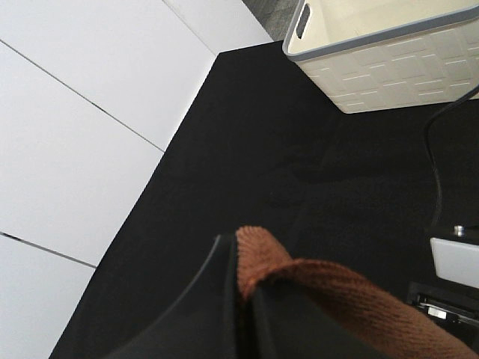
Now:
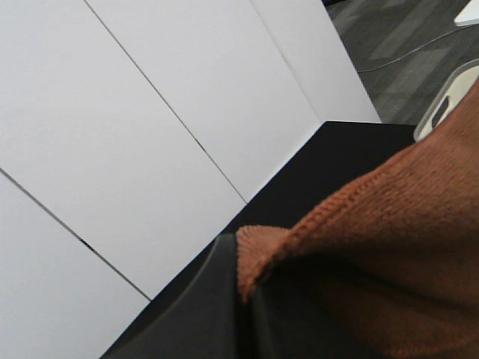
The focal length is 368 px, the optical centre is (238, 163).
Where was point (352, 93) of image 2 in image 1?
[238, 19]
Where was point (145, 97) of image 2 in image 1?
[21, 73]
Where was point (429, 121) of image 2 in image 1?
[294, 32]
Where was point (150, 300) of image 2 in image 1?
[94, 267]
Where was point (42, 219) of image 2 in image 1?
out of view
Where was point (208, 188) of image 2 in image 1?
[121, 148]
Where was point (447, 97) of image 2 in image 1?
[307, 5]
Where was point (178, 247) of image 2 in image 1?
[108, 211]
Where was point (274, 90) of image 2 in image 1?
[159, 34]
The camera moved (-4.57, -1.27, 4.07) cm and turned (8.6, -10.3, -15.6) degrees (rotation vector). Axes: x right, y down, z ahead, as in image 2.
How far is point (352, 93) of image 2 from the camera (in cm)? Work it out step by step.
Match in image 1: (238, 19)
Lens distortion: small
With the camera's turn undone = (238, 19) rotated by (-8.6, 10.3, 15.6) degrees = (334, 90)
Disparity in x = 334 − 352 = -18 px
Pixels from centre = 334 − 238 = 96 px
Depth = (focal length × move right − pixels from centre × move ahead) / disparity = (368 × (-4.57) − 96 × 4.07) / (-18) = (-1681.76 − 390.72) / (-18) = -2072.48 / (-18) = 115.1 cm
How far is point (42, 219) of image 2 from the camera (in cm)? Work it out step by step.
Match in image 1: out of view, so can't triangulate
Depth by eye ≈ 68.0 cm
